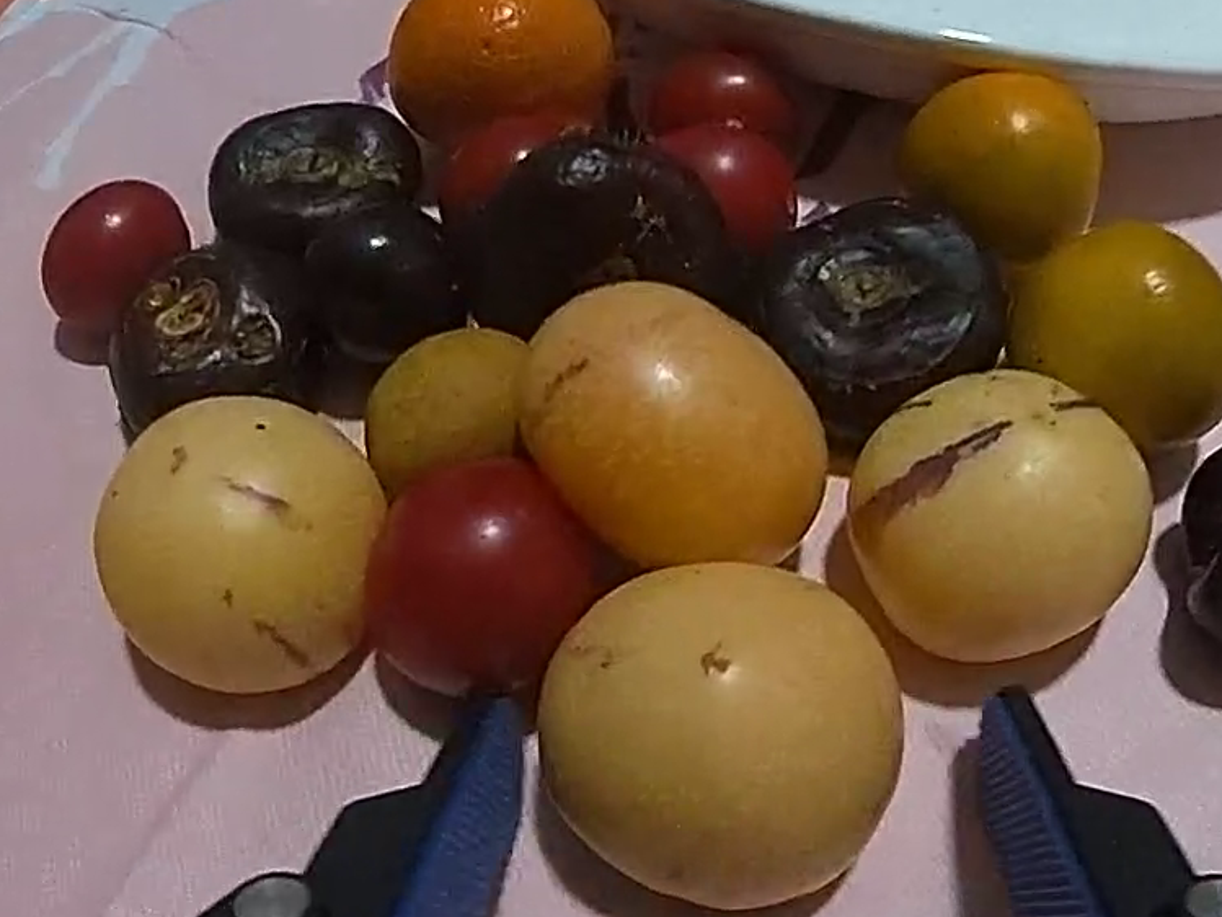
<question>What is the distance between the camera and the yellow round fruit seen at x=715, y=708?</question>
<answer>about 9.6 cm</answer>
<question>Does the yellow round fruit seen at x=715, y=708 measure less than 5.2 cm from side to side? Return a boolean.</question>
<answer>true</answer>
